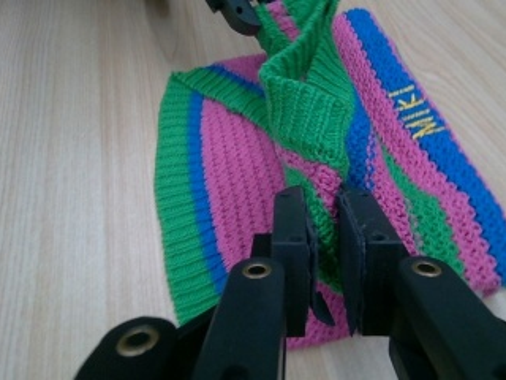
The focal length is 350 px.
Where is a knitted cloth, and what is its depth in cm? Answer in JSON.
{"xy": [312, 114], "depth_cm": 12.0}
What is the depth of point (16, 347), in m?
0.131
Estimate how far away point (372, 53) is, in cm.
17.9
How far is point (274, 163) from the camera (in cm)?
17.1
